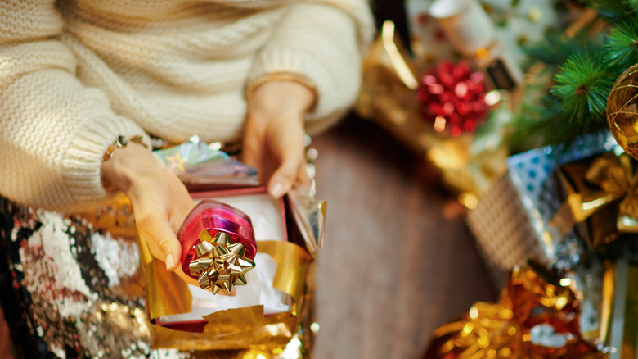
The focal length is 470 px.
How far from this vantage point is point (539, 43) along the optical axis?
892 millimetres

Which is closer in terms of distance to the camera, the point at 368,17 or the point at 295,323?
the point at 295,323

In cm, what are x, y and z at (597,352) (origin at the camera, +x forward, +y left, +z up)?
(74, -43, -27)

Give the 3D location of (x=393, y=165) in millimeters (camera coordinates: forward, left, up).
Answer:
(1279, -202, 39)

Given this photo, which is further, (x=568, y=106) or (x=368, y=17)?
(x=368, y=17)

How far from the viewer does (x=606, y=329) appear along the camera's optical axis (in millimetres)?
762

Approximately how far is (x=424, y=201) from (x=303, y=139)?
2.17 ft

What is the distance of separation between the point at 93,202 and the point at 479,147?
87 cm

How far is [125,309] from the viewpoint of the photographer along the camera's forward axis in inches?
22.2

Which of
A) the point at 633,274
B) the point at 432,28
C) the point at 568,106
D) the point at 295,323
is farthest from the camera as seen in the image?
the point at 432,28

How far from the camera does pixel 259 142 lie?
2.29 feet

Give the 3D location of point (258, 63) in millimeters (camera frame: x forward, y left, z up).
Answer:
(720, 91, 176)

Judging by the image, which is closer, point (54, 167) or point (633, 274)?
point (54, 167)

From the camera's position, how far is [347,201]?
122cm

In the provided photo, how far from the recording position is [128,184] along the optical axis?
1.77ft

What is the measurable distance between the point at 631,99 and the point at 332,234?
30.2 inches

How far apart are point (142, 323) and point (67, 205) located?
18cm

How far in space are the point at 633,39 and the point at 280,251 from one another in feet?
1.56

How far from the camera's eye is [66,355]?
0.56 metres

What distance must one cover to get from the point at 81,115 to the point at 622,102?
0.60m

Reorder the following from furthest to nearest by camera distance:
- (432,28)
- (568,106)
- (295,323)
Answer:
(432,28) > (568,106) > (295,323)

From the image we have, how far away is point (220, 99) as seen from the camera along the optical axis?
2.33 ft

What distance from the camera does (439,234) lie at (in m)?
1.20
